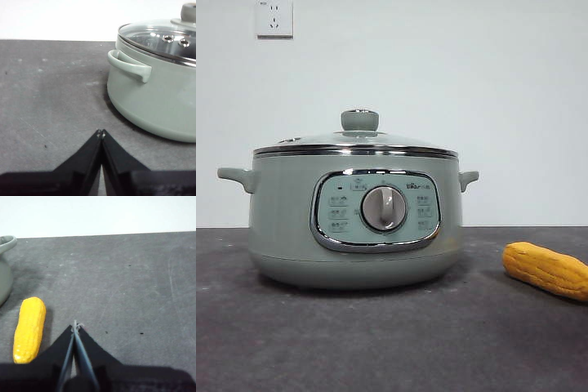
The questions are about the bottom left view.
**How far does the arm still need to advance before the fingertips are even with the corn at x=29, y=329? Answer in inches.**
About 4.8 in.

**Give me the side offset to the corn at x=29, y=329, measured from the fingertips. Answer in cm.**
6.8 cm to the left.

